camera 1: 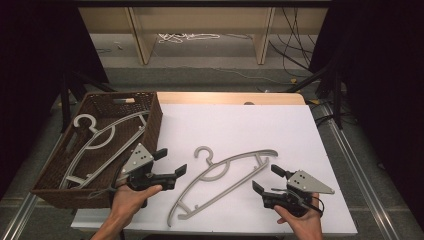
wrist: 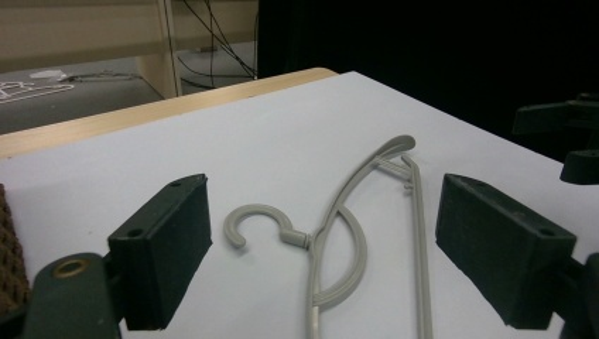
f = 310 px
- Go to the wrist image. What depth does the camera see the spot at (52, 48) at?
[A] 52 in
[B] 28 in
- [A]
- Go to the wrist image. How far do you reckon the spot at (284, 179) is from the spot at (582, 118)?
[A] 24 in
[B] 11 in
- [B]
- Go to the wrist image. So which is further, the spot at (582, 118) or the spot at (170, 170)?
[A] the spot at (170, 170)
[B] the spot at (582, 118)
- [A]
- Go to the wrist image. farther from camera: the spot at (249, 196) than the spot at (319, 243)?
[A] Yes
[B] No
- [A]
